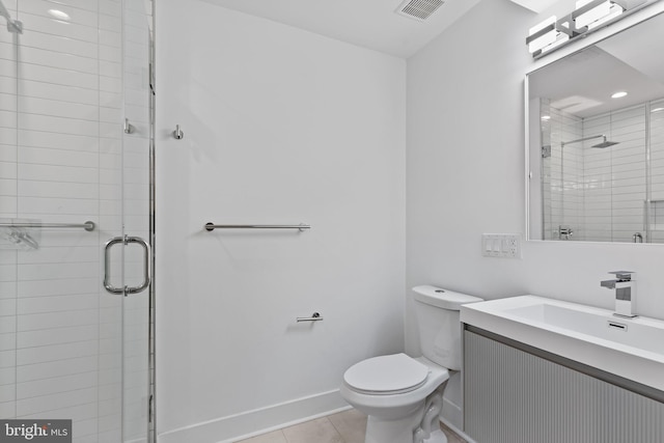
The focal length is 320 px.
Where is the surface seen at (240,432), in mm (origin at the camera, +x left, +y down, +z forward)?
(510, 1171, 1775)

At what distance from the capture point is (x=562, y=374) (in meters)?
0.95

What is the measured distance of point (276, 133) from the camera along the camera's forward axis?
6.31 feet

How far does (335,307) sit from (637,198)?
155cm

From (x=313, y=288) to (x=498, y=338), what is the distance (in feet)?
3.64

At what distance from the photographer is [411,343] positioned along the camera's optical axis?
2.24 metres

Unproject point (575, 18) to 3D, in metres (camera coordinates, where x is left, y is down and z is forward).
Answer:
(-0.99, -0.83, 1.30)

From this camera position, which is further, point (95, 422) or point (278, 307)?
point (278, 307)

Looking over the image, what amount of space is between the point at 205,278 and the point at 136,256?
1.64 feet

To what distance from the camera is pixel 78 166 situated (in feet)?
2.71

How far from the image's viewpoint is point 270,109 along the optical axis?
1.91m

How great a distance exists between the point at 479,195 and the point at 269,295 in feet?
4.35

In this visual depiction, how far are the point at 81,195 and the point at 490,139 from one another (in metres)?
1.78

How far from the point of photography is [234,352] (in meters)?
1.79

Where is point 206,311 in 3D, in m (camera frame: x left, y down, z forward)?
(0.68, 0.49, 1.74)

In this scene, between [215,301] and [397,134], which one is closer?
[215,301]

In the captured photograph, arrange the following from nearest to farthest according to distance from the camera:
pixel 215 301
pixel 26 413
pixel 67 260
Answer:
pixel 26 413 < pixel 67 260 < pixel 215 301

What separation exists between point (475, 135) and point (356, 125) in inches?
30.1

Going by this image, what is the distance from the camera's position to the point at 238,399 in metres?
1.79

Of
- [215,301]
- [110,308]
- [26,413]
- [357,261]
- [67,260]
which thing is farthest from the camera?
[357,261]

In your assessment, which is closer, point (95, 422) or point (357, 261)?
point (95, 422)

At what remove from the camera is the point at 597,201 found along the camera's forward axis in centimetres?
128

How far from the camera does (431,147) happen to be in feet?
6.90
